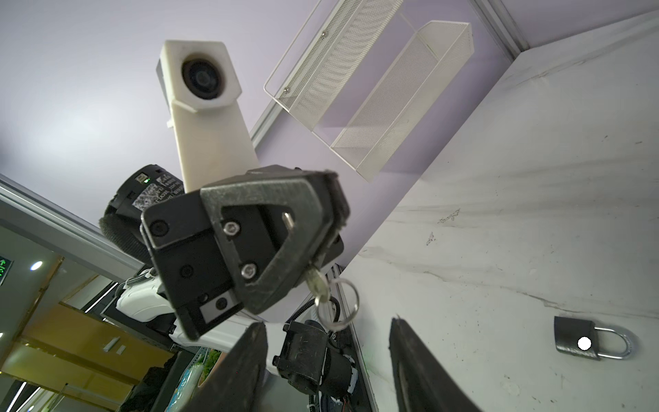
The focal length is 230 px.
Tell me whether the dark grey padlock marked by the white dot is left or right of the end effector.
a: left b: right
b

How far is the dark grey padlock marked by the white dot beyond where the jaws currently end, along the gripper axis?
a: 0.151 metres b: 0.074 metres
b

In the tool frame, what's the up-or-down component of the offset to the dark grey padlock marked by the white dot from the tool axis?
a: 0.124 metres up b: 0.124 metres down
b

